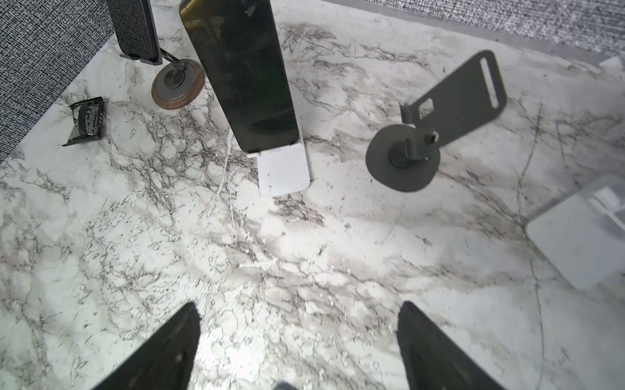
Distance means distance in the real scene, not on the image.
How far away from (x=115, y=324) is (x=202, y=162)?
21.5cm

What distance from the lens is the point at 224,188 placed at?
31.2 centimetres

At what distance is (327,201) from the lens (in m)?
0.292

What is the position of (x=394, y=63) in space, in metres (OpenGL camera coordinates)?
(0.115, 0.177, -0.336)

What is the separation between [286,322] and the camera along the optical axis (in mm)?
259

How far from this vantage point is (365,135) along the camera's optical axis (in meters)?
0.310

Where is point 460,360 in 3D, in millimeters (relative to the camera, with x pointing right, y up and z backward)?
(40, -42, -69)

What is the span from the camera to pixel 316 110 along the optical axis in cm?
33.0

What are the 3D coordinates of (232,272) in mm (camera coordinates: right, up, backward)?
(-97, -87, -280)

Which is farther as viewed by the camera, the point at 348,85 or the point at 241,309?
the point at 348,85

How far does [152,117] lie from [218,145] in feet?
0.445

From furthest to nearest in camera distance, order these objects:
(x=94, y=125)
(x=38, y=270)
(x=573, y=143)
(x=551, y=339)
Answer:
(x=94, y=125) → (x=38, y=270) → (x=573, y=143) → (x=551, y=339)

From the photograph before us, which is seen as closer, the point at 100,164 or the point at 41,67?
the point at 100,164

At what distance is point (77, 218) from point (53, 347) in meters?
0.155

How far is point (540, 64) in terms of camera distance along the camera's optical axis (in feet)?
1.017

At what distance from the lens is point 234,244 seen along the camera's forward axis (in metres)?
0.289

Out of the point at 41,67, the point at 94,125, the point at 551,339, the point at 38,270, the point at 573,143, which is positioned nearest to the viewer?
the point at 551,339

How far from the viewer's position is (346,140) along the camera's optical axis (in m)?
0.311

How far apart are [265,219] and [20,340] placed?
349 mm

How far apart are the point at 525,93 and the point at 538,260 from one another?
187 mm

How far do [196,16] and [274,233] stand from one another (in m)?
0.214

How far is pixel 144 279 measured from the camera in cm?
28.9

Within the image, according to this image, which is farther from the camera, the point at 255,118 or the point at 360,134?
the point at 360,134
